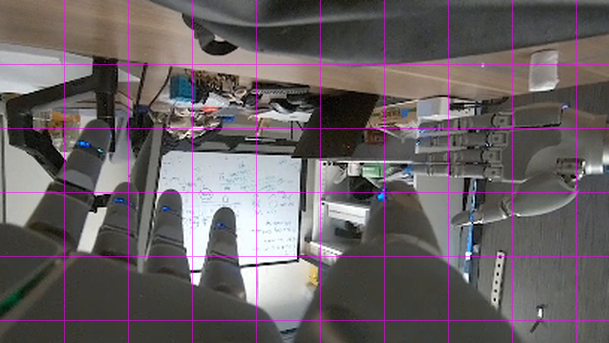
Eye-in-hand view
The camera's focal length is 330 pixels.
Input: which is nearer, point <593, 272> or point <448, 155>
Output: Point <448, 155>
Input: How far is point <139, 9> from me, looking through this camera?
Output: 41 centimeters
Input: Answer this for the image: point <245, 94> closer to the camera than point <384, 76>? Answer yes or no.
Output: No
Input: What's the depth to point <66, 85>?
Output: 64 centimeters
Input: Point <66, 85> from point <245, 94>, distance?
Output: 52 centimeters
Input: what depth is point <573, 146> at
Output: 45 centimeters
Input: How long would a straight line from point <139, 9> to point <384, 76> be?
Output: 50 centimeters
